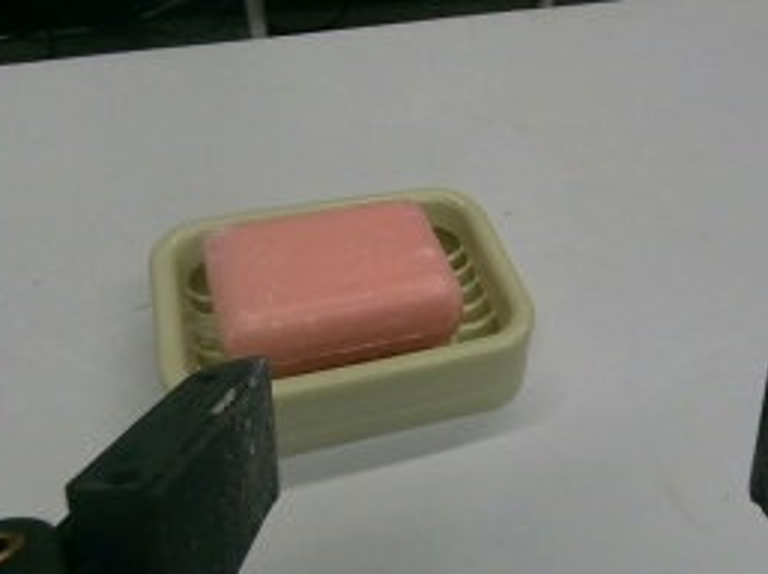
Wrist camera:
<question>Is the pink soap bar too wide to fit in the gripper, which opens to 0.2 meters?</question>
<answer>Nope</answer>
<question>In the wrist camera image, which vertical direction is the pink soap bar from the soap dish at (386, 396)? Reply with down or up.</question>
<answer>Up</answer>
